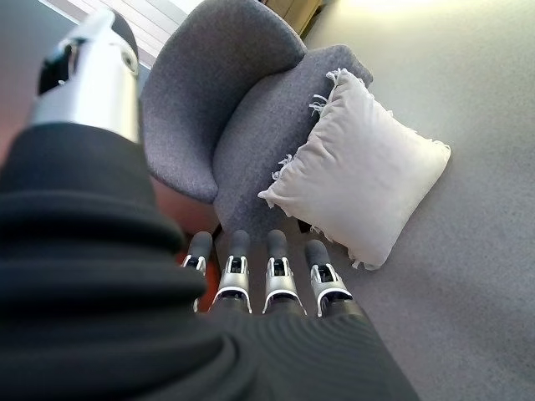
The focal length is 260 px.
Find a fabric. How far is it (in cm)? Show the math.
Pixel: (357, 180)
Opposite edges: (318, 228), (390, 113)
Apparent size = √((390 - 318)² + (228 - 113)²) = 136 px
True size ≈ 35.1 cm
Distance = focal length · true size / apparent size = 260 · 35.1 / 136 = 67.1 cm
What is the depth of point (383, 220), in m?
0.686
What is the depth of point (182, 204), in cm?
155.4
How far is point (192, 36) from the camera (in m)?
1.087
